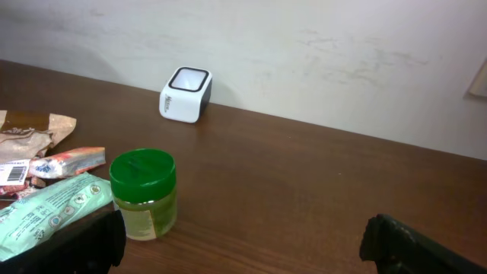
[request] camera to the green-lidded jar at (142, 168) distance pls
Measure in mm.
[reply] 257 mm.
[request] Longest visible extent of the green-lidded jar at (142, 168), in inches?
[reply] 4.0 in.
